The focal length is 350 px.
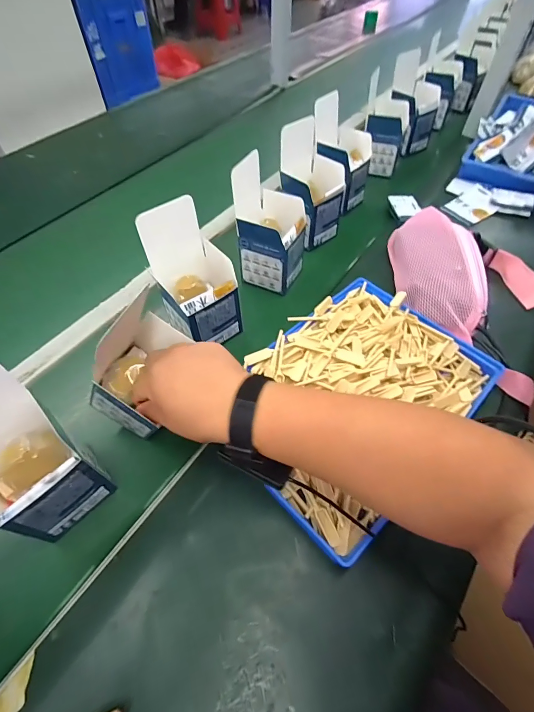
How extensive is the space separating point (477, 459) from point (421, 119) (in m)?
0.889

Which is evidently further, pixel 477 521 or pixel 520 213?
pixel 520 213

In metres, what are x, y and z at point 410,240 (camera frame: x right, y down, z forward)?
(0.232, -0.186, 0.569)

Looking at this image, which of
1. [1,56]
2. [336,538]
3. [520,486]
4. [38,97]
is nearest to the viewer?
[520,486]

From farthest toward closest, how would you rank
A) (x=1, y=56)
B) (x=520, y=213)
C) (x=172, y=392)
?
(x=1, y=56), (x=520, y=213), (x=172, y=392)

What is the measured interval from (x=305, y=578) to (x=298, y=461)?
0.507ft

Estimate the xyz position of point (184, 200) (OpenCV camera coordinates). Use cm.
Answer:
(-10.1, -19.1, 43.3)

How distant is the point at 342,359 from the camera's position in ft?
1.440

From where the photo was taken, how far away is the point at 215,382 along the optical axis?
0.973 ft

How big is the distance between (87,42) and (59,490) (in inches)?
90.56

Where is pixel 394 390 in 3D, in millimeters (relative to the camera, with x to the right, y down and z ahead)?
(149, 40, 410)

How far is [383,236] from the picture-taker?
2.217ft

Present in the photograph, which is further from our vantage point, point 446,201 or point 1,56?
point 1,56

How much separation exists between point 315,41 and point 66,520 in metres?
1.868

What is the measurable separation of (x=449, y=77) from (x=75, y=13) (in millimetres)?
1801

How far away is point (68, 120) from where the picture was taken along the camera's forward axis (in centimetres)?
187.0

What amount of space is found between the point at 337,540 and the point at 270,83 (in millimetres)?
1229

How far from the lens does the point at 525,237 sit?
2.167 feet

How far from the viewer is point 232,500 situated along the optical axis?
38.7 cm

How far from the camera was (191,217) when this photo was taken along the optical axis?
17.76 inches

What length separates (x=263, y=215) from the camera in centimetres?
57.0

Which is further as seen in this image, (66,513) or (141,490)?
(141,490)

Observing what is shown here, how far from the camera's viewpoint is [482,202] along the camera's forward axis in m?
0.710
